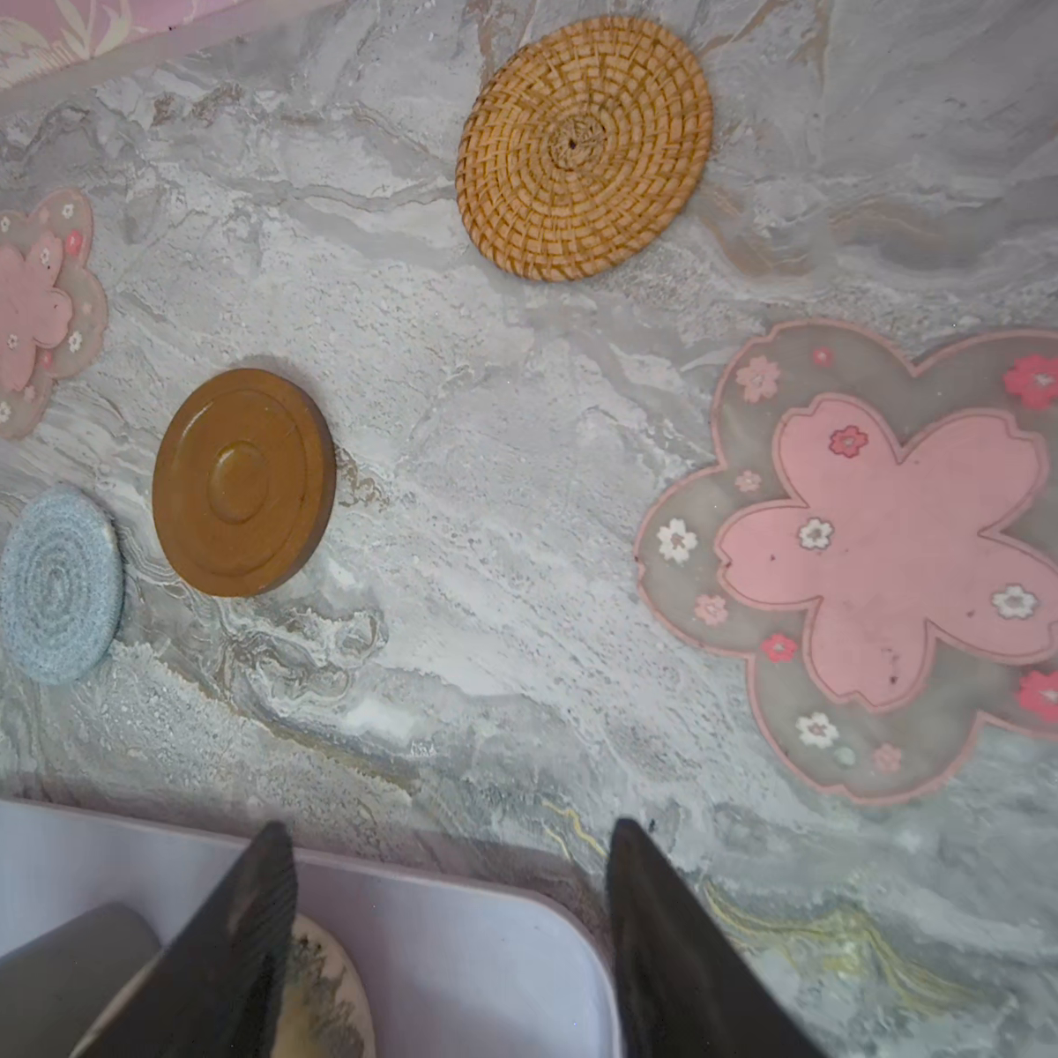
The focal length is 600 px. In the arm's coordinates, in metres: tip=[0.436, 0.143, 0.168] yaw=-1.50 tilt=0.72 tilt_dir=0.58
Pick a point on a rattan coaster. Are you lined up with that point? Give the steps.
Rattan coaster: at (584, 146)
Where the gripper would land if lowered straight down: (591, 711)
Error right in the picture ≈ 0.007 m
Error up in the picture ≈ 0.217 m
Picture right, in the arm's axes = (cos(yaw), sin(yaw)) = (cos(-1.50), sin(-1.50)) = (0.071, -0.997)
Picture up, in the arm's axes = (-sin(yaw), cos(yaw)) = (0.997, 0.071)
Move = error right × picture right + error up × picture up = 0.007 × (0.071, -0.997) + 0.217 × (0.997, 0.071) = (0.217, 0.008) m
New position = tip + move = (0.436, 0.143) + (0.217, 0.008) = (0.653, 0.151) m
Length of the move = √(0.217² + 0.008²) = 0.217 m
Lined up (within 0.02 m)? 0.217 ≥ 0.02, so no
